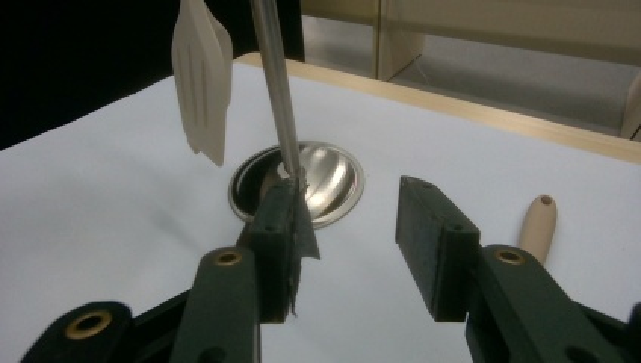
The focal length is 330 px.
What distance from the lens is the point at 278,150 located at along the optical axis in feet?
1.25

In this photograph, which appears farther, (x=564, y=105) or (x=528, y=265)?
(x=564, y=105)

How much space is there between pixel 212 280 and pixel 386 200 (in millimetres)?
282

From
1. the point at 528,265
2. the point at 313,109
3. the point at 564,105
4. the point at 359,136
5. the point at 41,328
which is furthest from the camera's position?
the point at 564,105

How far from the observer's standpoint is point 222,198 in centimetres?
35.2

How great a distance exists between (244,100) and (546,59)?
90.97 inches

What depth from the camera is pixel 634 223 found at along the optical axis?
28.8cm

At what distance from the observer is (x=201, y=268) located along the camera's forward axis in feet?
0.22

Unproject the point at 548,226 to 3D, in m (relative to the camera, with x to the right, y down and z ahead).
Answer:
(0.190, 0.036, 0.270)

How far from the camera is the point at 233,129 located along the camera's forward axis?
1.472 ft

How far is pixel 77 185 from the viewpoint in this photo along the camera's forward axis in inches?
14.99

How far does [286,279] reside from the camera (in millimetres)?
79

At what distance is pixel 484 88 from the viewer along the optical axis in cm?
186.7

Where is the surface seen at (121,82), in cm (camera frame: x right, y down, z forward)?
(-45.8, -23.4, 75.8)

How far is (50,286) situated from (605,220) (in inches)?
19.51

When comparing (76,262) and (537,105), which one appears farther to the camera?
(537,105)

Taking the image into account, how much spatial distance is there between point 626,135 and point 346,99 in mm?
1568

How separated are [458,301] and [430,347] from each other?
0.18m

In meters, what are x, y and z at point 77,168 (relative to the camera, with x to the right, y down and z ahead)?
(-0.300, -0.018, 0.405)

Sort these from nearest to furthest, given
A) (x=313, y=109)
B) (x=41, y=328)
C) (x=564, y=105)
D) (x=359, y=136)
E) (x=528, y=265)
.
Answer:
1. (x=528, y=265)
2. (x=41, y=328)
3. (x=359, y=136)
4. (x=313, y=109)
5. (x=564, y=105)

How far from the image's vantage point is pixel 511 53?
7.114 feet

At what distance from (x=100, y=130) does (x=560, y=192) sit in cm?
57.6

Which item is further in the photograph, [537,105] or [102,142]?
[537,105]
